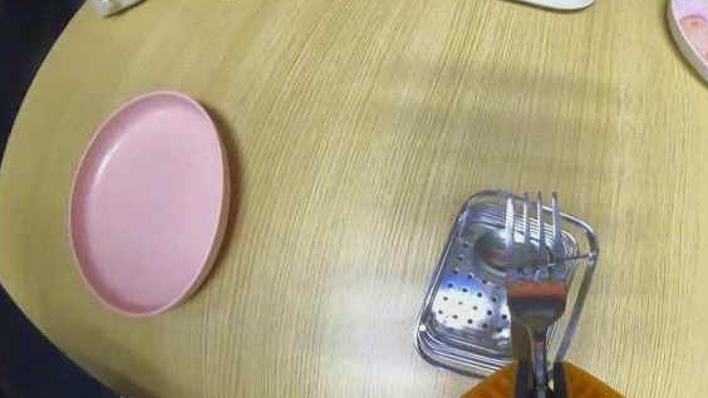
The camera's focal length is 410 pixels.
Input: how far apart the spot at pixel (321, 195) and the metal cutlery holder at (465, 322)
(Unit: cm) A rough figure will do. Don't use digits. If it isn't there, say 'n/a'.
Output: Fifteen centimetres
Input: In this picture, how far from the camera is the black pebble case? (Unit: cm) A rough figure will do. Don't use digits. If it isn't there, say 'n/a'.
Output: n/a
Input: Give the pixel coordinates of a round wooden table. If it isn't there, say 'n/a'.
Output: (357, 72)
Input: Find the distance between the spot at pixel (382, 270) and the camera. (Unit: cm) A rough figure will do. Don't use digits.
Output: Twenty-nine centimetres
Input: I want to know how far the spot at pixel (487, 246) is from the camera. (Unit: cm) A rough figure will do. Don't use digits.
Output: Twenty-seven centimetres
